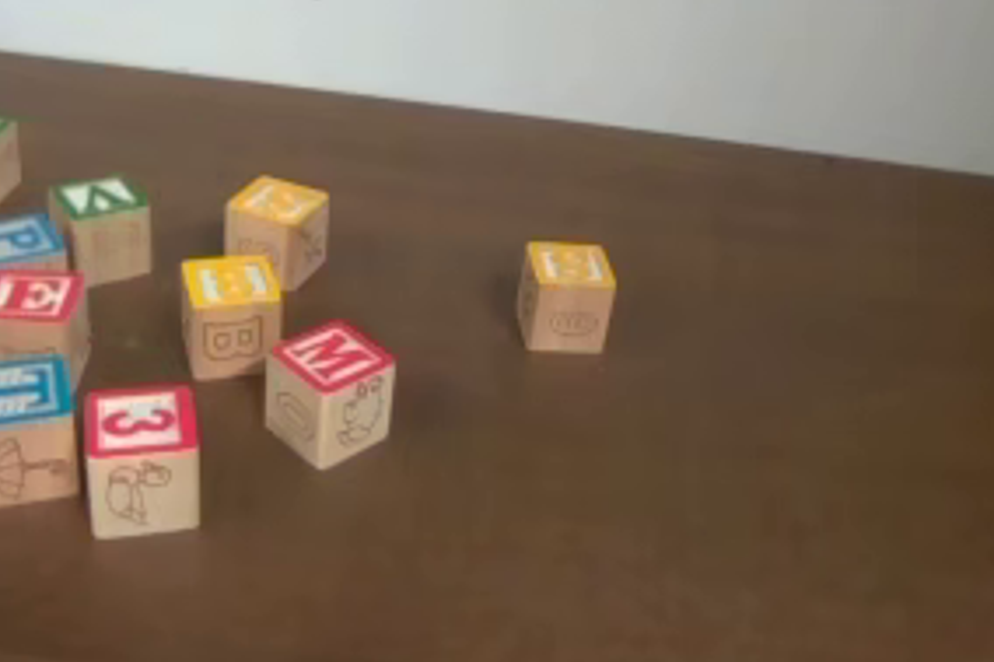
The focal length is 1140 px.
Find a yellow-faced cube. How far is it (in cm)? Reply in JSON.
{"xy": [274, 215], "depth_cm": 43.6}
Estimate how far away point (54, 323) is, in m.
0.364
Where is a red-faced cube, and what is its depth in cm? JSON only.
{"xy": [26, 320], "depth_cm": 36.2}
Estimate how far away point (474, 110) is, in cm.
62.7
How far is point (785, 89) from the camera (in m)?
0.618
